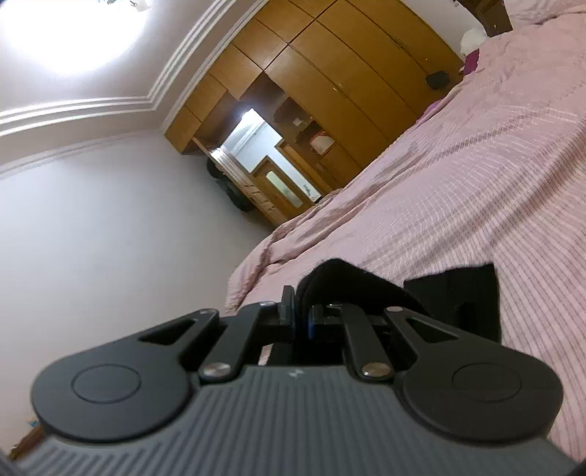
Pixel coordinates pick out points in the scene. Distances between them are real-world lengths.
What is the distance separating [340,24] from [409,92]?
101.9 cm

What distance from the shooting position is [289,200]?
11.218 ft

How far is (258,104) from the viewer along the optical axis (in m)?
3.01

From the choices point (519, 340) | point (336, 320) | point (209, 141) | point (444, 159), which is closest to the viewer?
point (336, 320)

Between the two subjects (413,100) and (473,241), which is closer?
(473,241)

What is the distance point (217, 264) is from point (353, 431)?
100.82 inches

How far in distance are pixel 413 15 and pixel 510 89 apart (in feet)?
7.95

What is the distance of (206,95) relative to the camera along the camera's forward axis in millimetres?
2524

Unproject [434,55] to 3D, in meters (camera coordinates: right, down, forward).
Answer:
(1.389, -1.805, 2.093)

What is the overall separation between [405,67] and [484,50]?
62.33 inches

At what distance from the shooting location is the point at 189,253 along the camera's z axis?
7.403ft

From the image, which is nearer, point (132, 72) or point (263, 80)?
point (132, 72)

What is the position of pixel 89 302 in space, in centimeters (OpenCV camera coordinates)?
(-132.1, 44.6, 129.5)

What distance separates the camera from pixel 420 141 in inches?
34.39

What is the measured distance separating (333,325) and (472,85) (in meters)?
1.21

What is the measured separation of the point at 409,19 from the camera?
1.99 meters

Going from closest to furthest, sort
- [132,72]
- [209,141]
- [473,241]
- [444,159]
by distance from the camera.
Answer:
[473,241] → [444,159] → [132,72] → [209,141]

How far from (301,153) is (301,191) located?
0.49m

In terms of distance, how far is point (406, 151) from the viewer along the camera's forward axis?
890 millimetres

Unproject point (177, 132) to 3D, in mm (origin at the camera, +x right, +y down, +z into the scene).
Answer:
(-1392, -1142, 2744)

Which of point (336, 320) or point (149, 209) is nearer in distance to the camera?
point (336, 320)

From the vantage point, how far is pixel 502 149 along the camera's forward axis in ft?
1.23

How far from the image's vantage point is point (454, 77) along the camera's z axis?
211.4 cm
